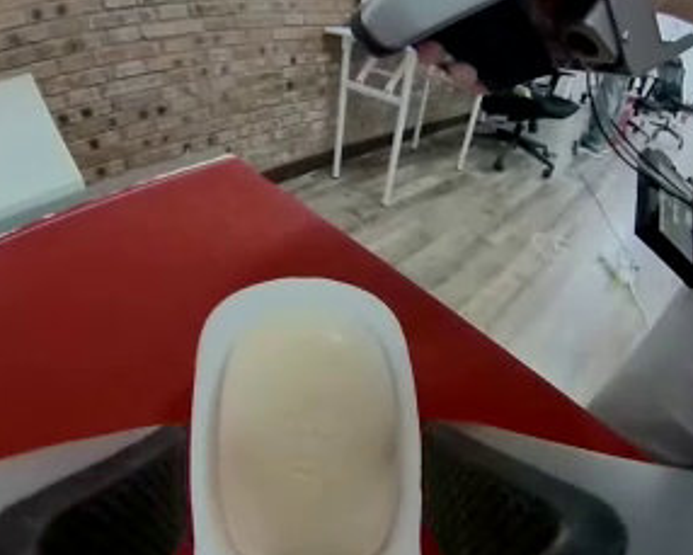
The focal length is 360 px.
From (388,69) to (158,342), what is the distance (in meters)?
2.228

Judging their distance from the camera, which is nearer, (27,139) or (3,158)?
(3,158)

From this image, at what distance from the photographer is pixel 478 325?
4.639 feet

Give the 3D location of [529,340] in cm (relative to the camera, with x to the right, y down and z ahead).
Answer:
(72.4, 25.3, 139.1)

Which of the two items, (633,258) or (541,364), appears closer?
(541,364)

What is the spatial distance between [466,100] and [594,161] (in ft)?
4.291

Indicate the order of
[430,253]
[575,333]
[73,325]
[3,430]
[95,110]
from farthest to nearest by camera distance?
[430,253] > [575,333] > [95,110] > [73,325] > [3,430]

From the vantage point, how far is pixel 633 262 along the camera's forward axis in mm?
1872

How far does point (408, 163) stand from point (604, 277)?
1359 millimetres

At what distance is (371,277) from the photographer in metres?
0.277

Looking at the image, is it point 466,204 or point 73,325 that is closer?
point 73,325

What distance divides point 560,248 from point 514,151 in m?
1.268

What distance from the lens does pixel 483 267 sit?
1.678 meters

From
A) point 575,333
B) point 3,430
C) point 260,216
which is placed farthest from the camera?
point 575,333

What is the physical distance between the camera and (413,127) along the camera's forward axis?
2.578 m

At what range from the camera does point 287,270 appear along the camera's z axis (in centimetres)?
27.5

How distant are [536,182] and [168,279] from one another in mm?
2696

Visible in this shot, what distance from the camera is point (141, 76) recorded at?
1.141 m

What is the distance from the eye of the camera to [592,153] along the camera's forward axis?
3088mm

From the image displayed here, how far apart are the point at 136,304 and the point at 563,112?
2812 millimetres

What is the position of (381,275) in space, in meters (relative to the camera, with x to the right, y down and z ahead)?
(0.027, -0.002, 0.280)

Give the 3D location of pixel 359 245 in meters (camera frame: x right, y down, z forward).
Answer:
(0.011, -0.026, 0.302)

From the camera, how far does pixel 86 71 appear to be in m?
0.982
